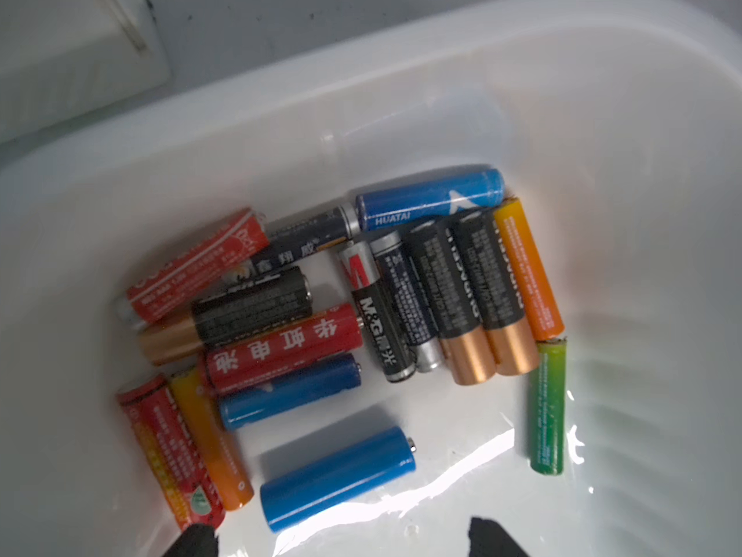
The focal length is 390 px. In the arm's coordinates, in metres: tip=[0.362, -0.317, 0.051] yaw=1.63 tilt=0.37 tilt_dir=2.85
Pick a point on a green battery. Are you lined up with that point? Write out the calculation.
Green battery: pixel (548, 377)
Where the gripper would land: (332, 468)
Error right in the picture ≈ 0.070 m
Error up in the picture ≈ 0.025 m
Picture right, in the arm's axes = (cos(yaw), sin(yaw)) = (cos(1.63), sin(1.63)) = (-0.059, 0.998)
Picture up, in the arm's axes = (-sin(yaw), cos(yaw)) = (-0.998, -0.059)
Move = error right · picture right + error up · picture up = 0.070 · (-0.059, 0.998) + 0.025 · (-0.998, -0.059) = (-0.029, 0.068) m
Goal = tip + move = (0.362, -0.317) + (-0.029, 0.068) = (0.333, -0.249) m
Length of the move = √((-0.029)² + 0.068²) = 0.074 m
Lined up (within 0.02 m)? 0.074 ≥ 0.02, so no
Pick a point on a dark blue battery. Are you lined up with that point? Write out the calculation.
Dark blue battery: pixel (328, 377)
Where the gripper would land: (332, 468)
Error right in the picture ≈ -0.001 m
Error up in the picture ≈ 0.027 m
Picture right, in the arm's axes = (cos(yaw), sin(yaw)) = (cos(1.63), sin(1.63)) = (-0.059, 0.998)
Picture up, in the arm's axes = (-sin(yaw), cos(yaw)) = (-0.998, -0.059)
Move = error right · picture right + error up · picture up = -0.001 · (-0.059, 0.998) + 0.027 · (-0.998, -0.059) = (-0.027, -0.003) m
Goal = tip + move = (0.362, -0.317) + (-0.027, -0.003) = (0.335, -0.320) m
Length of the move = √((-0.027)² + (-0.003)²) = 0.027 m
Lined up (within 0.02 m)? 0.027 ≥ 0.02, so no
